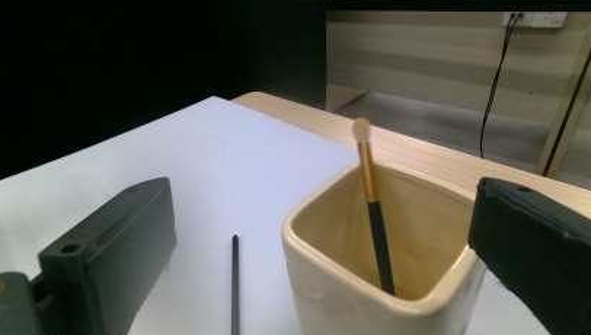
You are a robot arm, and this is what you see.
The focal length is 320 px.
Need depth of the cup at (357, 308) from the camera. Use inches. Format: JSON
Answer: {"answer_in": 5.0}
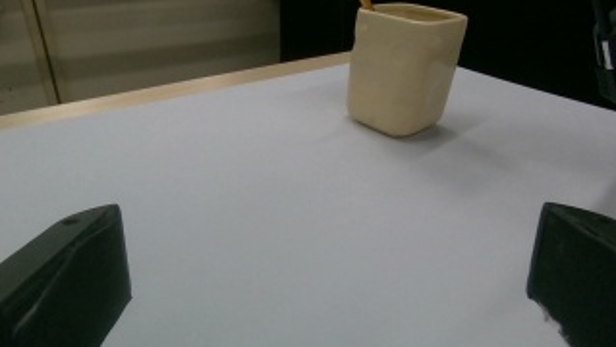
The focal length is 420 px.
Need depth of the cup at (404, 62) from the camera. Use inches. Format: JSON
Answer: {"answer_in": 14.7}
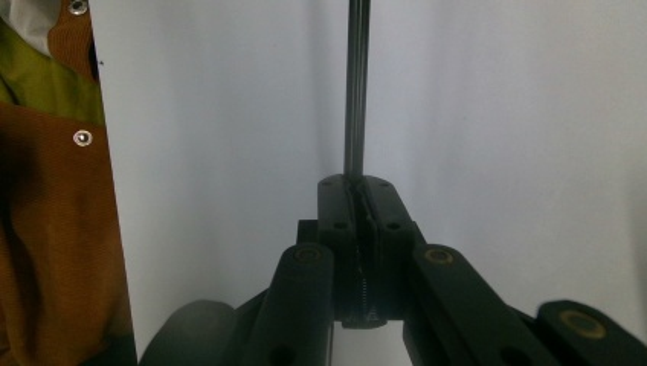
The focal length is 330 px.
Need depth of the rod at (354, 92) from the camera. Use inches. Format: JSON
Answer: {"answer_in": 3.8}
